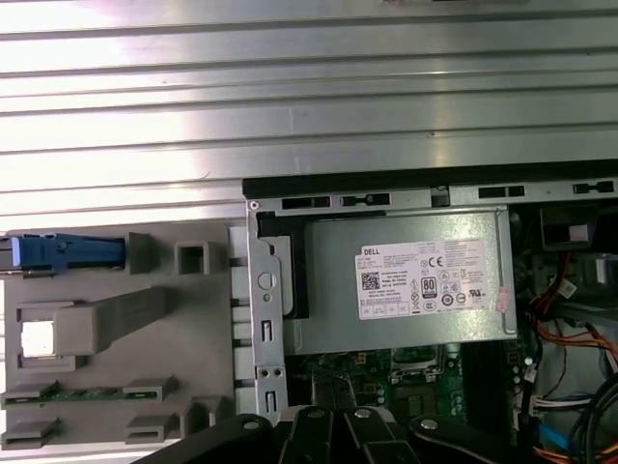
**Question:** the depth at the spot at x=289, y=420 in m?
**Answer:** 0.111

**Question:** the depth at the spot at x=326, y=212 in m?
**Answer:** 0.213

**Question:** the depth at the spot at x=472, y=352 in m?
**Answer:** 0.361

